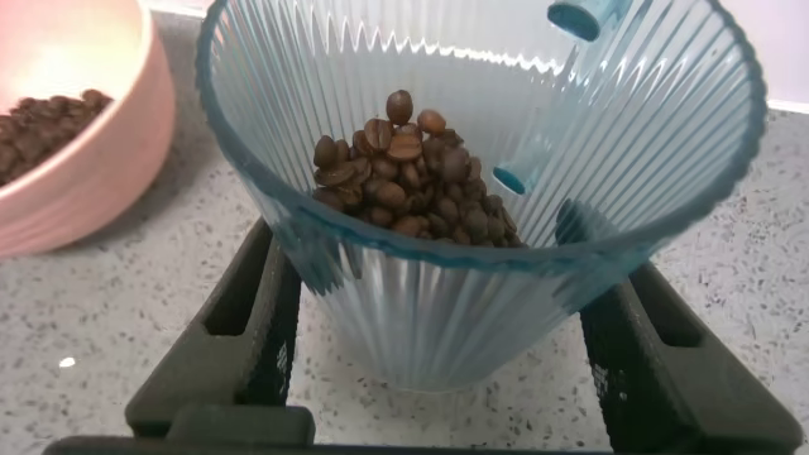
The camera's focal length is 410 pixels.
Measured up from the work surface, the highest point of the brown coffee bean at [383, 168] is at 3.4 inches.
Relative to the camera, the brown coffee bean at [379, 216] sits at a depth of 4.4 inches.
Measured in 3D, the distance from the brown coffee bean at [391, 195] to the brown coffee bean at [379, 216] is 0.3 inches.
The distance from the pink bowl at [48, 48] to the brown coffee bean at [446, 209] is 9.1 inches.
